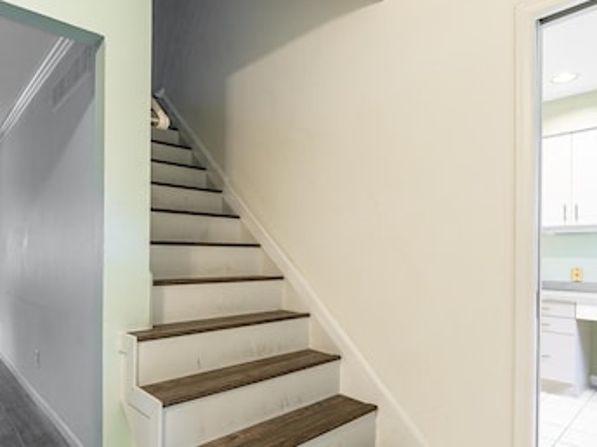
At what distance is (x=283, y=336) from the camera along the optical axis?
7.11 ft

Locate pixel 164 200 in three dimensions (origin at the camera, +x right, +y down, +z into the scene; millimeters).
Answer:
(-903, -147, 2817)

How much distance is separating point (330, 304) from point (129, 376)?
105 cm

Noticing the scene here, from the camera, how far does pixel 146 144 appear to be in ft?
6.03

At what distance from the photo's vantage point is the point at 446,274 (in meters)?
1.71

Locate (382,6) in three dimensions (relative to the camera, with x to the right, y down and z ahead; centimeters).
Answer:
(41, -103, 201)

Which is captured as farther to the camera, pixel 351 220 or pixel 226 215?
pixel 226 215

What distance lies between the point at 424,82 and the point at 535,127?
51 centimetres

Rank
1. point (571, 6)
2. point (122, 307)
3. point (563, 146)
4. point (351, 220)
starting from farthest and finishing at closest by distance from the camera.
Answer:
point (563, 146), point (351, 220), point (122, 307), point (571, 6)

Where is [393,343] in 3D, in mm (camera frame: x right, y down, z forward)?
(448, 573, 1898)

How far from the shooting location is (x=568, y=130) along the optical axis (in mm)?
3558

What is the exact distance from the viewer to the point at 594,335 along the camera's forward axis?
3389 mm

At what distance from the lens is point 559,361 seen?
3179 mm

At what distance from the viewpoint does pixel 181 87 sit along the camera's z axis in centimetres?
375

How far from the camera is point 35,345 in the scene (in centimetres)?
307

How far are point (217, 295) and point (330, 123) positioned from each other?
1116 millimetres

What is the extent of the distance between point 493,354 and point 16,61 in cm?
352

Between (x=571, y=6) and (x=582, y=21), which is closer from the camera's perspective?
(x=571, y=6)

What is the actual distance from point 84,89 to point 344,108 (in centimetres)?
139

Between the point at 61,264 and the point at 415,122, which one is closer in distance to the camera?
the point at 415,122

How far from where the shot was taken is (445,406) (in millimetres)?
1692

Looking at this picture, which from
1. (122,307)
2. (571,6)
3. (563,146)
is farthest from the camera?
(563,146)

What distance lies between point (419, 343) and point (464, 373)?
223mm
